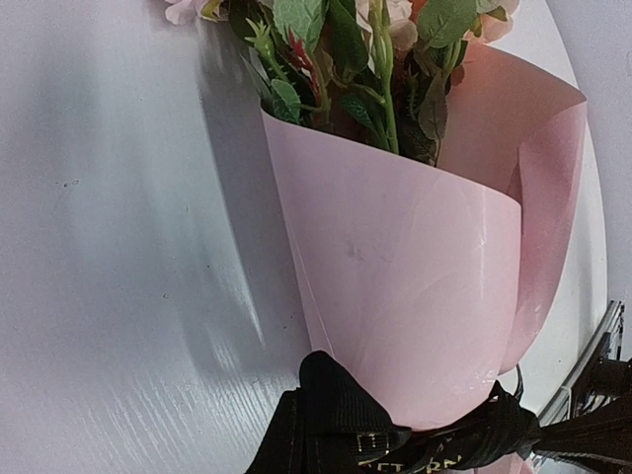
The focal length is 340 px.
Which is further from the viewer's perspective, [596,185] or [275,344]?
[596,185]

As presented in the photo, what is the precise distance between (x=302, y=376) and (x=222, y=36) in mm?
166

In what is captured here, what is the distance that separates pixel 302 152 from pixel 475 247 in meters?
0.060

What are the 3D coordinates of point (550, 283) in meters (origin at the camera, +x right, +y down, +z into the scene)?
(0.104, 0.023, 0.117)

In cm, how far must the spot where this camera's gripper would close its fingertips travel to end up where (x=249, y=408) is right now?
8.0

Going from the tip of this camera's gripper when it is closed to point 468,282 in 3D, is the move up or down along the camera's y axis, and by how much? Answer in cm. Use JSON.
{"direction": "up", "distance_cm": 3.6}

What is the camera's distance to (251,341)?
159 millimetres

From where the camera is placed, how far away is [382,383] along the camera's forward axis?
0.106 metres

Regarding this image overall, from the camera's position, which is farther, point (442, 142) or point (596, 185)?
point (596, 185)

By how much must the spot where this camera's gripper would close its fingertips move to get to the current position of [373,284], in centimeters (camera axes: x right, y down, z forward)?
(2.0, -3.5, 0.6)

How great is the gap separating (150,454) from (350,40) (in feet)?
0.708

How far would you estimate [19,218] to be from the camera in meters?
0.111

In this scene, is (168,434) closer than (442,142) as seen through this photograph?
Yes

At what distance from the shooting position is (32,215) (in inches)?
4.48

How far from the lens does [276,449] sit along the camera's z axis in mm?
62

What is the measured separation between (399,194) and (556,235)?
7.7 cm

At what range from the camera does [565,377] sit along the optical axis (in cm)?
35.5

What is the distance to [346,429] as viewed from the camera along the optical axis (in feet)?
0.231

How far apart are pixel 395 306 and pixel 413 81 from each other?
5.44 inches

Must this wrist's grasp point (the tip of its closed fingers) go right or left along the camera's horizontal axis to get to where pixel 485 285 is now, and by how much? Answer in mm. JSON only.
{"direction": "right", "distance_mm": 57}

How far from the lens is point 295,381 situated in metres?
0.169

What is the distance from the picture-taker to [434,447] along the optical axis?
0.119 meters

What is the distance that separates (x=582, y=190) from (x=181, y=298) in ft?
1.745

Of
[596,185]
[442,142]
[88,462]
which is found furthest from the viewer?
[596,185]

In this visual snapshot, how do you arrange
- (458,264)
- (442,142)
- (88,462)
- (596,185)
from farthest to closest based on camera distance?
(596,185)
(442,142)
(88,462)
(458,264)

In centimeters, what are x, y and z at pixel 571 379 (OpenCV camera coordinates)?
(39.0, 22.0, 35.7)

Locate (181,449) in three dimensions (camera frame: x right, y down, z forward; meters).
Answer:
(-0.064, 0.111, 0.138)
